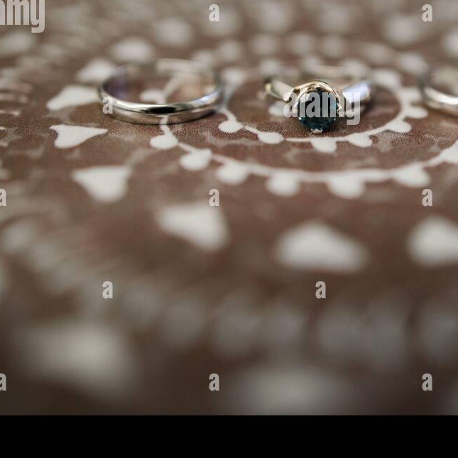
### Depth reading at the ring with teal stone located at [322, 98]? Answer in centimeters. Roughly is fine. Leave out the unit.
15

### Checking: how far is the polished silver ring located at [167, 88] from my camera right now? Answer in centimeters. Roughly is fine. Leave out the unit.
17

### Based on this photo, what's the distance between the ring with teal stone located at [322, 98] and the polished silver ring located at [167, 88]? Answer in centimeters. Roughly is fine. Leave out the unit.
3

